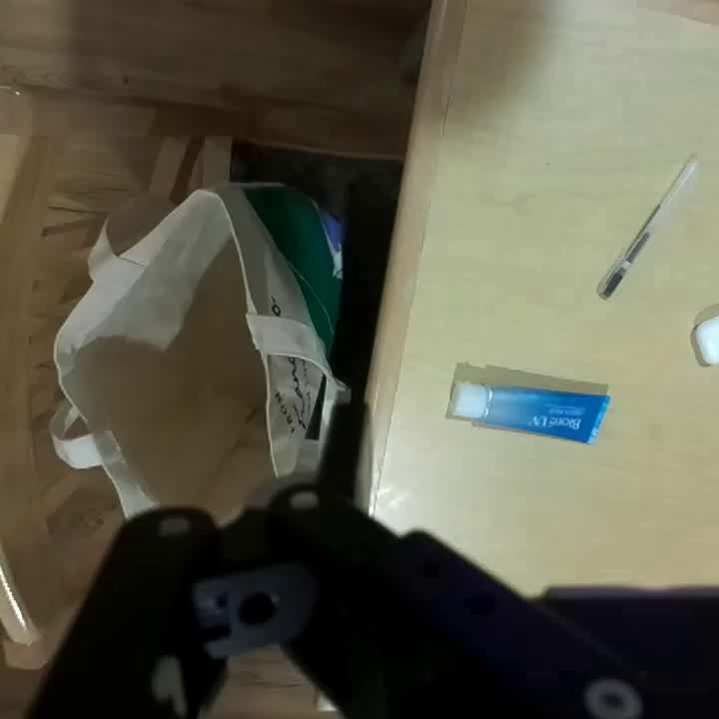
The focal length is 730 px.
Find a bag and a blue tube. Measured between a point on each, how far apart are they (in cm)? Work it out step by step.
Bag: pixel (198, 382), depth ≈ 88.2 cm
Blue tube: pixel (548, 412), depth ≈ 68.1 cm
Gap across the image ≈ 39.1 cm
Depth gap = 88.2 - 68.1 = 20.1 cm
Total distance = √(gap across the image² + depth gap²) = √(39.1² + 20.1²) = 44.0 cm
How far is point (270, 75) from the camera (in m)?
1.341
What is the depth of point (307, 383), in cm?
72.3
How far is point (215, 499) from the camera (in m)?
0.744
